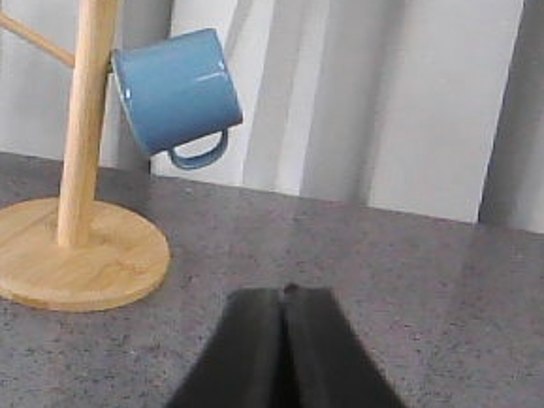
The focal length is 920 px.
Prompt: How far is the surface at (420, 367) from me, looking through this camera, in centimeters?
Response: 58.4

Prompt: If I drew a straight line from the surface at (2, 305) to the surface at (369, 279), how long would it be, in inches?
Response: 10.0

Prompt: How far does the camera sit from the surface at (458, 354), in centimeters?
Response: 60.3

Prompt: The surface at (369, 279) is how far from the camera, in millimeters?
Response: 668

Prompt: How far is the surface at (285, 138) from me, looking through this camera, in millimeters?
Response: 759

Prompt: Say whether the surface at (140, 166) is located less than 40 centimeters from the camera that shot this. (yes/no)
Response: no

